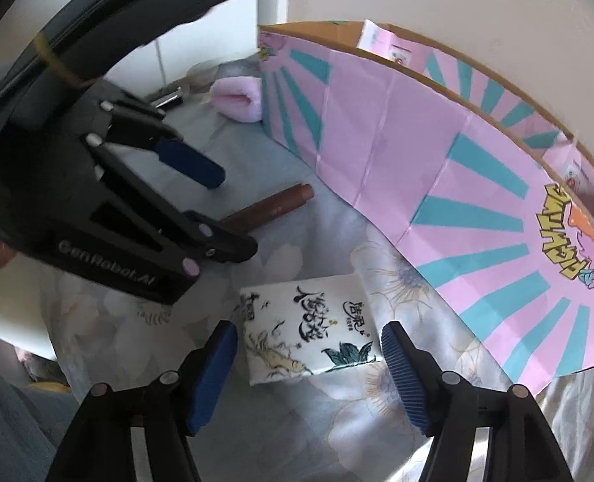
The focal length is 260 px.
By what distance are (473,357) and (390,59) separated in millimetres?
276

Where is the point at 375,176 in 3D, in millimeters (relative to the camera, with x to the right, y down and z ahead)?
(42, -35, 131)

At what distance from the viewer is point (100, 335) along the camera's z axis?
0.401 ft

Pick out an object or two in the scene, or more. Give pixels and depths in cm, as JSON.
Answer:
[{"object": "white tissue pack", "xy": [308, 326], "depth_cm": 11.2}]

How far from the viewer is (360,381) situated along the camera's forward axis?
110mm

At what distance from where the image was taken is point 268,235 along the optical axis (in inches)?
6.23

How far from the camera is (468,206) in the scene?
89 millimetres

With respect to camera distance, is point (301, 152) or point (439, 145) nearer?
point (439, 145)

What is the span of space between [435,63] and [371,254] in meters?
0.21

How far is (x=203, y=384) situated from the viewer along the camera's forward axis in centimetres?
6.7

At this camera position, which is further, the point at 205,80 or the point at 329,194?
the point at 205,80

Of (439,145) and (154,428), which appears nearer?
(154,428)

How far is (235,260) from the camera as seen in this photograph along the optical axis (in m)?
0.14

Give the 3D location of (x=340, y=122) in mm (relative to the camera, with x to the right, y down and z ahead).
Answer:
(24, -67, 134)

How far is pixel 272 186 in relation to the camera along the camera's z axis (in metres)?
0.18

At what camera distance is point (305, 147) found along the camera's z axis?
0.17m

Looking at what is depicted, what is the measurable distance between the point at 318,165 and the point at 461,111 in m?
0.11

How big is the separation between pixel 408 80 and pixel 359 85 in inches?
1.21
